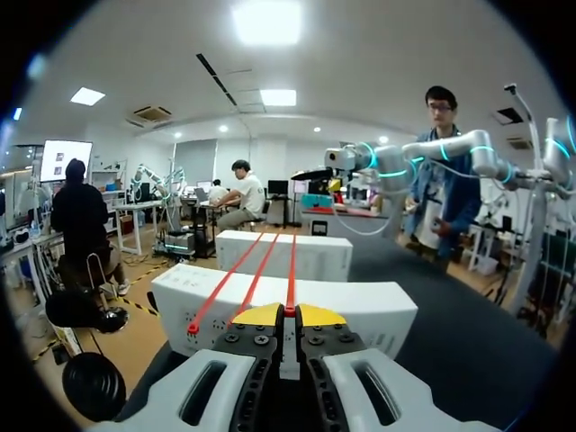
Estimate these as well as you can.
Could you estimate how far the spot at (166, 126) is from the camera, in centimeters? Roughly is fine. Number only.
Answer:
334
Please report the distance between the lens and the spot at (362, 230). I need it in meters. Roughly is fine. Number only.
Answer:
1.88
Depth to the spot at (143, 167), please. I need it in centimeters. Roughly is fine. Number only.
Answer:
189
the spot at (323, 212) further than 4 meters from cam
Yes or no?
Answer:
No
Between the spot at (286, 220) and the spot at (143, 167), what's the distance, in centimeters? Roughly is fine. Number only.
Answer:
373
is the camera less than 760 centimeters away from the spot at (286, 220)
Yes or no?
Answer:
Yes
